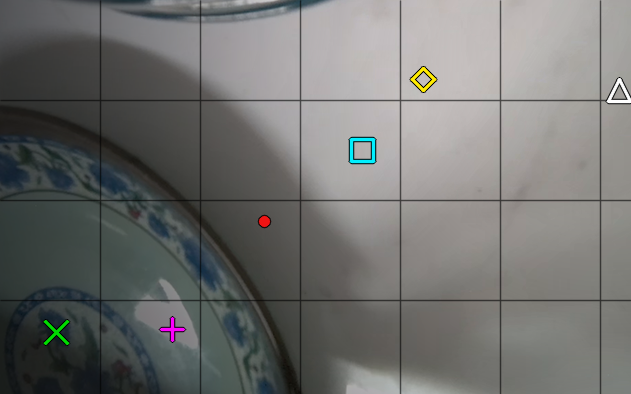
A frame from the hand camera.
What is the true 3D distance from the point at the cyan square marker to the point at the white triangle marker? around 0.046 metres
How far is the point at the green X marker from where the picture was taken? around 0.127 metres
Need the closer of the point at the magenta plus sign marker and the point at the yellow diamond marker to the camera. the point at the yellow diamond marker
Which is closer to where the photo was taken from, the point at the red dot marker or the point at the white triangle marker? the point at the white triangle marker
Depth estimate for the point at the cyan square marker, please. around 0.097 metres
